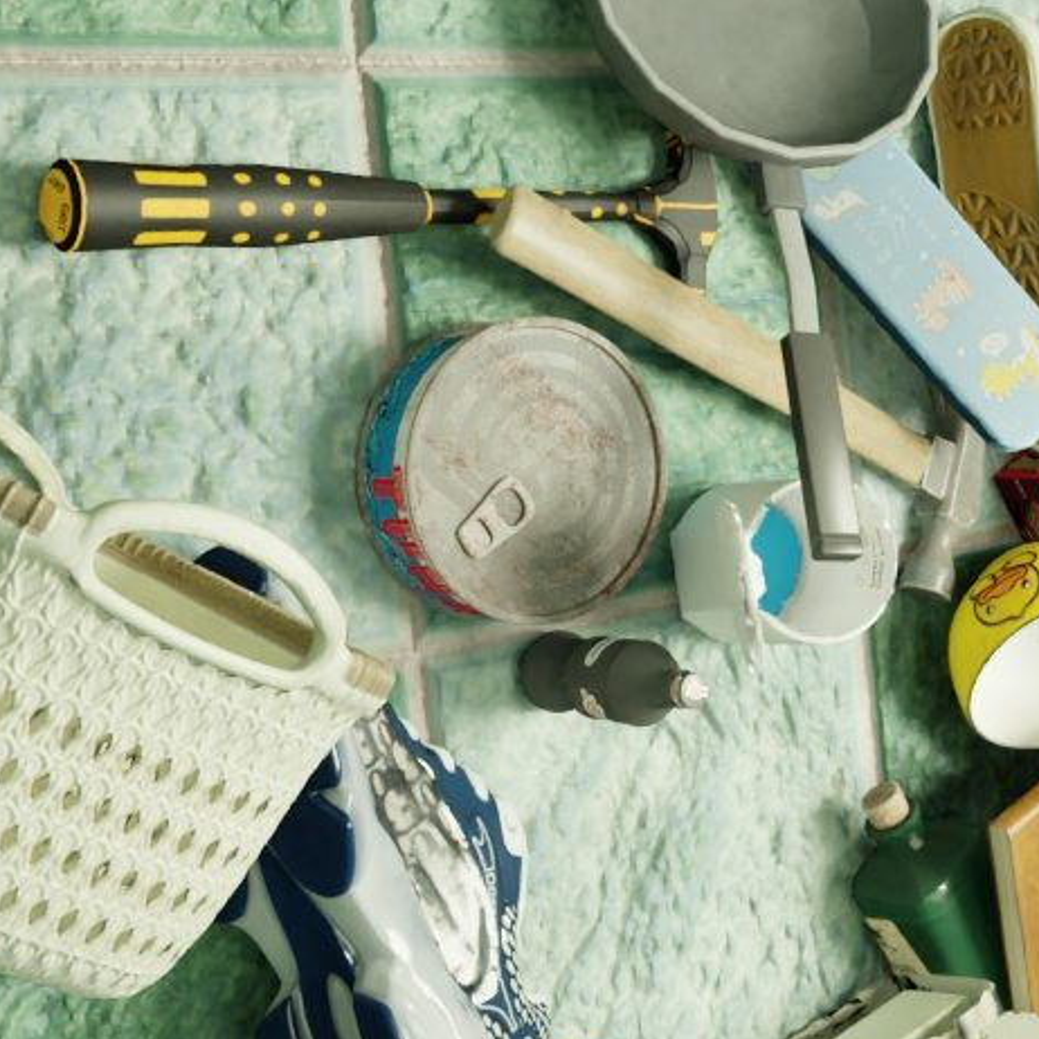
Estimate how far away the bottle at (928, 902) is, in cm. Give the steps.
Opposite edges: (875, 786), (1000, 998)
True span ≈ 12.1 cm
Span in pixels = √((1000 - 875)² + (998 - 786)²) = 246 px
Focal length ≈ 2060 px
Distance from the camera = focal length · true span / span in pixels = 2060 · 12.1 / 246 = 101.3 cm
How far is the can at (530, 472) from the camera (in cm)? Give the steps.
Opposite edges: (356, 470), (667, 470)
True span ≈ 13.3 cm
Span in pixels = 667 - 356 = 311 px
Distance from the camera = focal length · true span / span in pixels = 2060 · 13.3 / 311 = 88.1 cm
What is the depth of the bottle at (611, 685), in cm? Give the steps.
Opposite edges: (515, 671), (708, 689)
True span ≈ 8.2 cm
Span in pixels = √((708 - 515)² + (689 - 671)²) = 194 px
Distance from the camera = focal length · true span / span in pixels = 2060 · 8.2 / 194 = 87.1 cm
